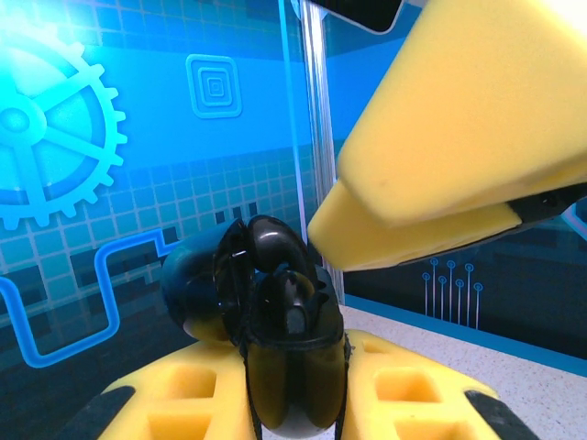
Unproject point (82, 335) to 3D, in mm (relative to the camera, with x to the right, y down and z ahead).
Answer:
(-328, 180, 549)

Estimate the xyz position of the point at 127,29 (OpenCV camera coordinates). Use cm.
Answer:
(-26.6, -30.3, 56.4)

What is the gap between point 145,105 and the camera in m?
0.595

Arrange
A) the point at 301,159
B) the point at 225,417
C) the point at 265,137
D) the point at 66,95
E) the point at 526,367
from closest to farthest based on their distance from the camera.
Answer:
1. the point at 225,417
2. the point at 66,95
3. the point at 526,367
4. the point at 265,137
5. the point at 301,159

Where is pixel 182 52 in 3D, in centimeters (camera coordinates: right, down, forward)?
(-19.7, -29.8, 63.4)

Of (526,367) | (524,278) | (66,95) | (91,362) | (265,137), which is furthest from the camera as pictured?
(265,137)

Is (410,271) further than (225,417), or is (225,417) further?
(410,271)

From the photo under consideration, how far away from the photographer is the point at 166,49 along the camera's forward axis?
2.011 feet

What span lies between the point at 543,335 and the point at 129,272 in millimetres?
757

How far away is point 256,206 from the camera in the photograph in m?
0.785

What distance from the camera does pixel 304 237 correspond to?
90.0 cm

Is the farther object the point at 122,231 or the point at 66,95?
the point at 122,231

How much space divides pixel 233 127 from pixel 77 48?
0.292 meters

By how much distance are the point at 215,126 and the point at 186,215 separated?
18.3cm

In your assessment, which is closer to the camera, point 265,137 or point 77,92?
point 77,92

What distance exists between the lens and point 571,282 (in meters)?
0.612

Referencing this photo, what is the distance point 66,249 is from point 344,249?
558 mm

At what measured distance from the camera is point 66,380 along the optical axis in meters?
0.538

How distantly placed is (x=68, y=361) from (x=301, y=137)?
640mm

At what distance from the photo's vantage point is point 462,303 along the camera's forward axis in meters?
0.757

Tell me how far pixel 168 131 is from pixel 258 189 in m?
0.230

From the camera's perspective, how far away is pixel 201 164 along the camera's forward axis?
2.226 ft

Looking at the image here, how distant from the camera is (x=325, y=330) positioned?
0.241ft
